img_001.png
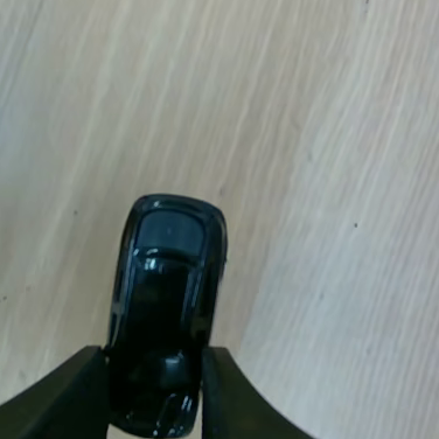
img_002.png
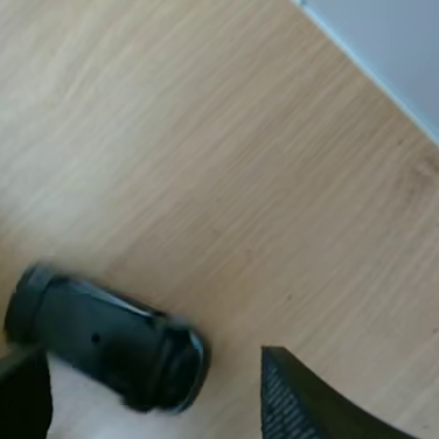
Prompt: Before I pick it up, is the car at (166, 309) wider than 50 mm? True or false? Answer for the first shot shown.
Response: False

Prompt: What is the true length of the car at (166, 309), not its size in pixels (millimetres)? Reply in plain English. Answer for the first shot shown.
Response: around 66 mm

